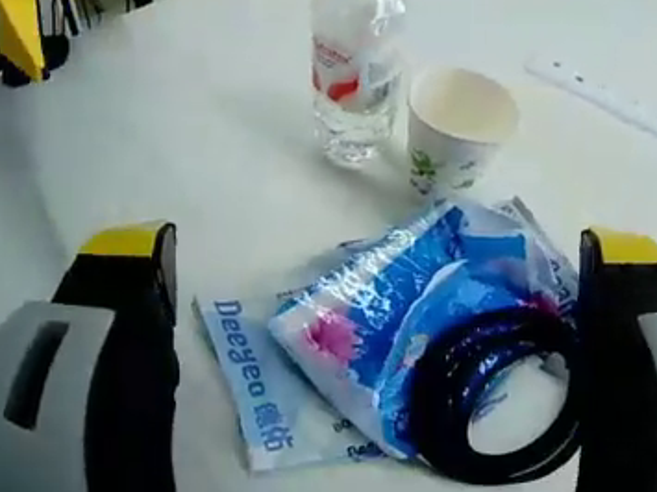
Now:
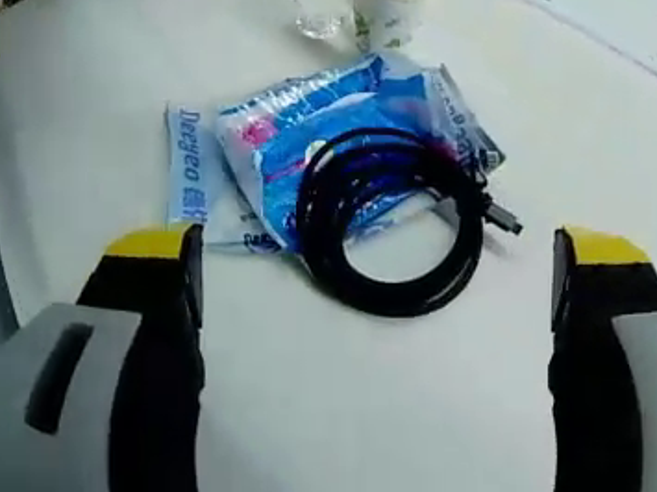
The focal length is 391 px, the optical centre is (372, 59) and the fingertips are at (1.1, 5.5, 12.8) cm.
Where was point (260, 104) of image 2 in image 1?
[324, 290]
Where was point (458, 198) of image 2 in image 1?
[565, 353]
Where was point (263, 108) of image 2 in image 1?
[331, 295]
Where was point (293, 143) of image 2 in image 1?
[389, 344]
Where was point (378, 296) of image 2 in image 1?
[494, 469]
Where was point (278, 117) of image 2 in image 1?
[354, 306]
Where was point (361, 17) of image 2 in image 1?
[426, 157]
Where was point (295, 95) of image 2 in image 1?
[365, 272]
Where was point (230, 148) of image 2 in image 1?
[305, 360]
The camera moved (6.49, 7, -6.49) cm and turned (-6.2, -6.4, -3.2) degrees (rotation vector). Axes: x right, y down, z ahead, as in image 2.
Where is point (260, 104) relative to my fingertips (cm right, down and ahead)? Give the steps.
Same point in image 1: (324, 290)
Lens distortion: too large to triangulate
Depth by eye ≈ 25.9 cm
Right of the camera ≈ -7.7 cm
Down from the camera ≈ 3.1 cm
Offset = (right, down, depth) − fingertips = (-7.7, 3.1, 25.9) − (1.1, 5.5, 12.8) = (-8.8, -2.4, 13.1) cm
If I closed now, would that point be between the fingertips? no
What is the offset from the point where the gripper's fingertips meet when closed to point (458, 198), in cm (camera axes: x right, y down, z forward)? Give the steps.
Same point in image 1: (565, 353)
Lens distortion: too large to triangulate
Depth by eye ≈ 22.0 cm
Right of the camera ≈ 5.1 cm
Down from the camera ≈ 8.4 cm
Offset = (right, down, depth) − fingertips = (5.1, 8.4, 22.0) − (1.1, 5.5, 12.8) = (4.0, 2.9, 9.2) cm
If I closed now, would that point be between the fingertips? no
